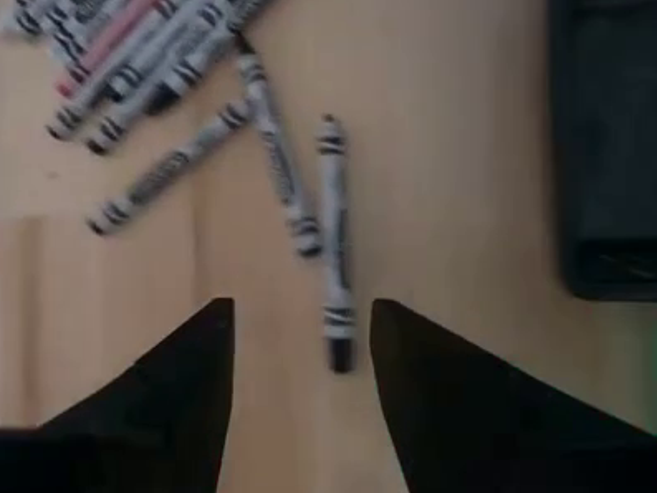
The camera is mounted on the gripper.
Query: Side of the grey crayon seen at [119, 210] with respect to the end effector: left or right?
A. right
B. left
Result: B
Query: How much distance separates the camera from the grey crayon seen at [119, 210]?
A. 851 millimetres
B. 426 millimetres
C. 1698 millimetres
D. 213 millimetres
Result: D
Query: After a 170 millimetres push forward along its pointing axis, is the end effector still shy of the grey-silver crayon seen at [330, 138]?
A. No
B. Yes
Result: A
Query: The grey-silver crayon seen at [330, 138] — left of the gripper or not?
A. No
B. Yes
Result: A
